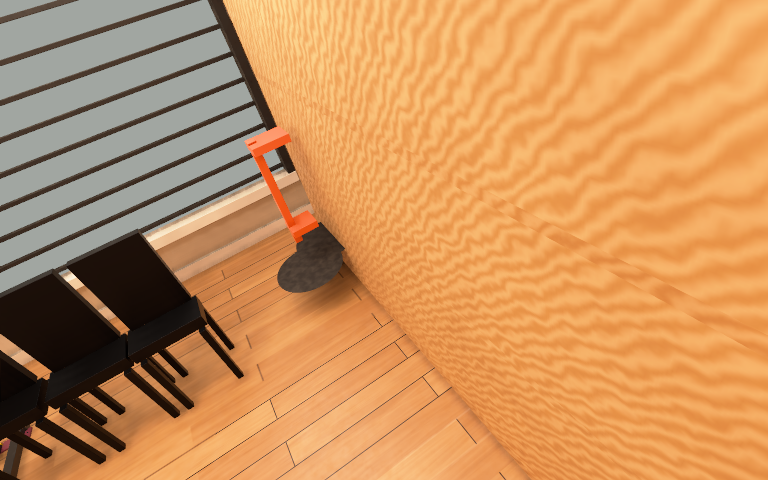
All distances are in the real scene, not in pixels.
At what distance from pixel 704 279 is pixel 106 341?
6.829ft

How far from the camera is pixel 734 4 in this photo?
0.301 meters

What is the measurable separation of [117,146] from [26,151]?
1.290ft

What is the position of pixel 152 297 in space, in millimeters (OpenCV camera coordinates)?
(-1027, 255, 1749)

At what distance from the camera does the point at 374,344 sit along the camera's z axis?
6.381ft

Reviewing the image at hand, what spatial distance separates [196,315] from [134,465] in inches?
28.47

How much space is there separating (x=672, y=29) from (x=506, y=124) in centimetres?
25.1

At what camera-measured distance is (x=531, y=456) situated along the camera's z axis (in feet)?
4.036

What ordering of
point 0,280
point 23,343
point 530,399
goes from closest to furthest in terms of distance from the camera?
point 530,399
point 23,343
point 0,280

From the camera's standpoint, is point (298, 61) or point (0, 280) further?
point (0, 280)

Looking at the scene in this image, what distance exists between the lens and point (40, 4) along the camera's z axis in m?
1.805

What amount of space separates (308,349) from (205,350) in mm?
630

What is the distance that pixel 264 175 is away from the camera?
74.31 inches

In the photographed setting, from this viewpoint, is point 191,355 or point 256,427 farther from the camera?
point 191,355

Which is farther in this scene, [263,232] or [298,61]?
[263,232]

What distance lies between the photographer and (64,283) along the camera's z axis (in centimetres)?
155.7

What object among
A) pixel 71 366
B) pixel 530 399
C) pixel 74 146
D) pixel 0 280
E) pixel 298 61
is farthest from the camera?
pixel 0 280

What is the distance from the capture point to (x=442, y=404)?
5.348ft

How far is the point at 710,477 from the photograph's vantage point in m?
0.582

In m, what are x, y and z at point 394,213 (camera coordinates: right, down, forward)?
(0.032, -0.081, 1.211)

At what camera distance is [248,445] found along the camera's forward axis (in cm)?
169.7

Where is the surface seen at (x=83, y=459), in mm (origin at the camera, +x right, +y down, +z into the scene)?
(-1403, 1025, 1841)

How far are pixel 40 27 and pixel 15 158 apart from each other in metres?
0.659
